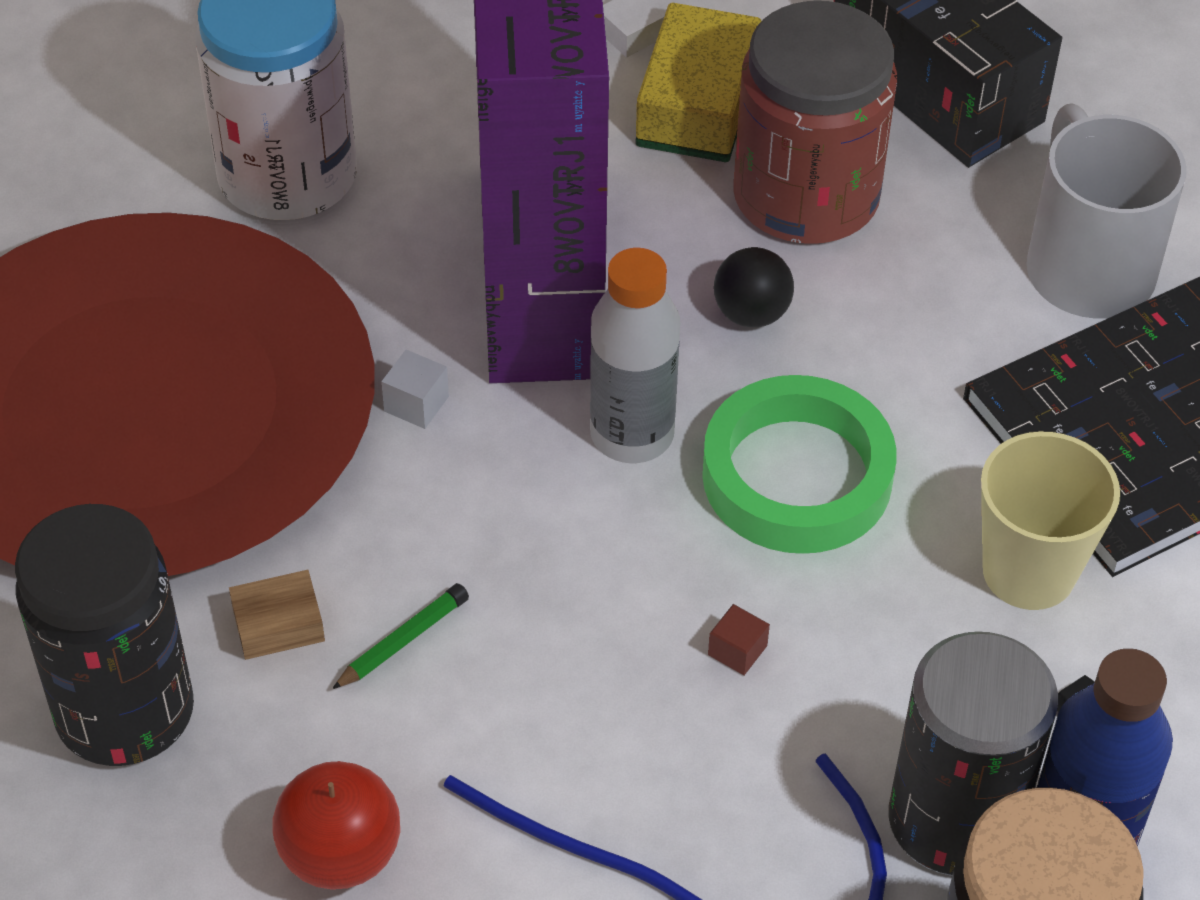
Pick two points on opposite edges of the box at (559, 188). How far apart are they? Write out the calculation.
Actual size ≈ 6.4 cm
Opposite edges: (481, 192), (606, 187)
Size in pixels = √((606 − 481)² + (192 − 187)²) = 125 px
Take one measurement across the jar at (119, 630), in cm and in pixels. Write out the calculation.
Actual size ≈ 6.9 cm
Opposite edges: (33, 655), (175, 614)
Size in pixels = √((175 − 33)² + (655 − 614)²) = 148 px
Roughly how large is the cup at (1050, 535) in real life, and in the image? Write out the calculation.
Actual size ≈ 9.2 cm
Opposite edges: (1050, 432), (1050, 606)
Size in pixels = 606 − 432 = 174 px
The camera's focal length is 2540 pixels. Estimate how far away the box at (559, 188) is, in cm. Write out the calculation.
Distance from the camera = focal length × actual size ÷ size in pixels = 2540 × 6.4 ÷ 125 = 130.0 cm
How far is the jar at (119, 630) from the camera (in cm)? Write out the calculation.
Distance from the camera = focal length × actual size ÷ size in pixels = 2540 × 6.9 ÷ 148 = 118.4 cm
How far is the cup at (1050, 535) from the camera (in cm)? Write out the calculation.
Distance from the camera = focal length × actual size ÷ size in pixels = 2540 × 9.2 ÷ 174 = 134.3 cm
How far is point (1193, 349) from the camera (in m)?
1.418
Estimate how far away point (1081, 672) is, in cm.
130.4
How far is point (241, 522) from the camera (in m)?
1.342
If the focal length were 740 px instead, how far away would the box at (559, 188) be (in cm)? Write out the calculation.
Distance from the camera = focal length × actual size ÷ size in pixels = 740 × 6.4 ÷ 125 = 37.9 cm
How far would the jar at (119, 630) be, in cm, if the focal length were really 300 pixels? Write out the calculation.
Distance from the camera = focal length × actual size ÷ size in pixels = 300 × 6.9 ÷ 148 = 14.0 cm
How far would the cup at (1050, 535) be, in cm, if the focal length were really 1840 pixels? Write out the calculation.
Distance from the camera = focal length × actual size ÷ size in pixels = 1840 × 9.2 ÷ 174 = 97.3 cm
